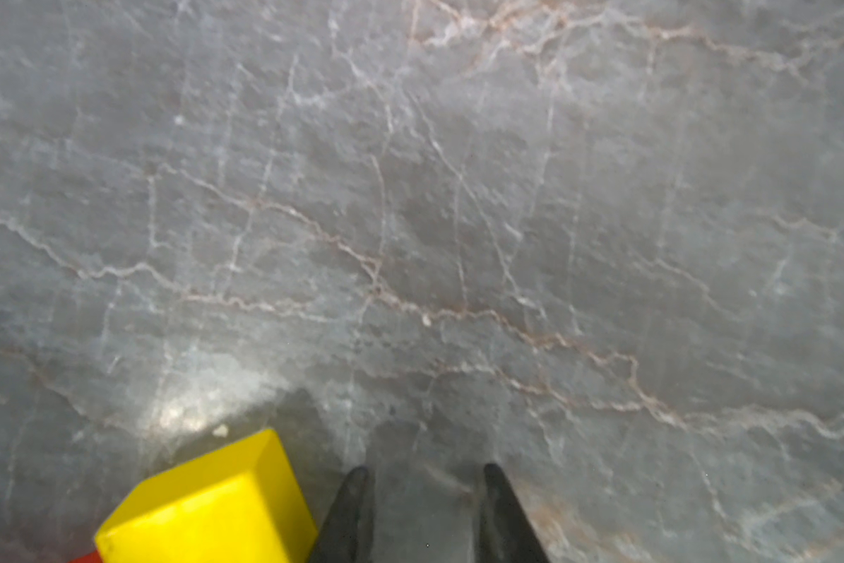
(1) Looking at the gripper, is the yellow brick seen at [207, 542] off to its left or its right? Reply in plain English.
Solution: In the photo, the yellow brick seen at [207, 542] is found to the left of the gripper.
